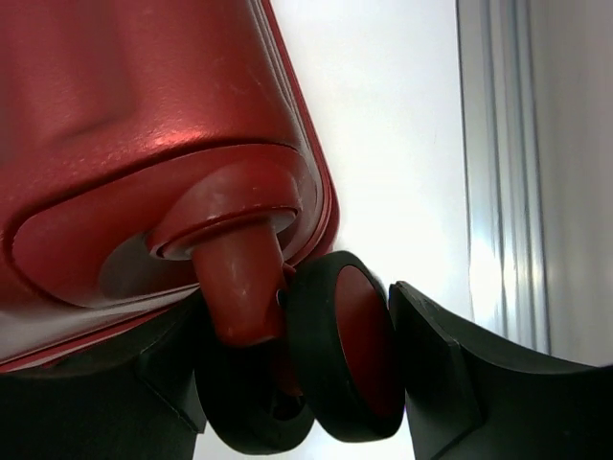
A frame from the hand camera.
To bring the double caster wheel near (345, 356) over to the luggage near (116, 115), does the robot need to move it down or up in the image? Up.
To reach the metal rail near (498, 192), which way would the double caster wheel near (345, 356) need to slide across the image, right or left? Right.
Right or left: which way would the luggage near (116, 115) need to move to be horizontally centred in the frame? Right.
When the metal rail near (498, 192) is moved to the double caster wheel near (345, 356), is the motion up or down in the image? Down.
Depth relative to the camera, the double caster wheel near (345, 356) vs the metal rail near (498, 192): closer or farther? Closer.
